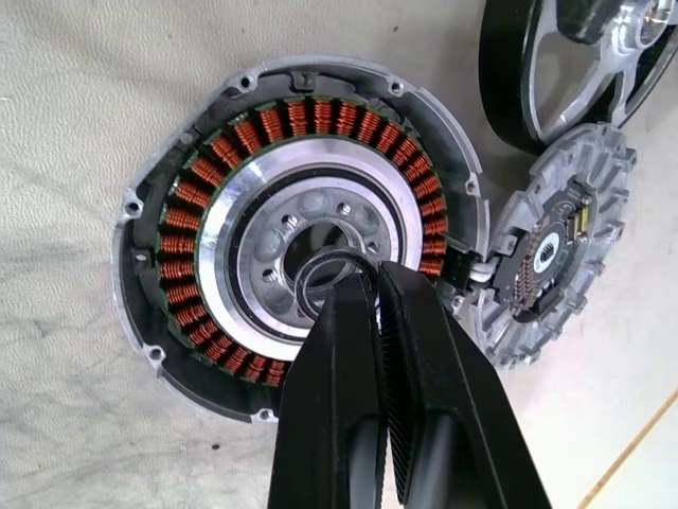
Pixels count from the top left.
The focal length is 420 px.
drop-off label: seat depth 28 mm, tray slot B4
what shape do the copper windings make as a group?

a circle

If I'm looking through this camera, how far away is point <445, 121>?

113 millimeters.

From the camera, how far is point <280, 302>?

115 millimeters.

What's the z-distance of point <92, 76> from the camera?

98 millimeters.

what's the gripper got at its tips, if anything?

a thin black ring

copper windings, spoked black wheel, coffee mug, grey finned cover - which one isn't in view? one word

mug

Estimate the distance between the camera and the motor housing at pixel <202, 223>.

101 millimeters.

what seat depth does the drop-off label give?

The label gives a seat depth of 28 mm.

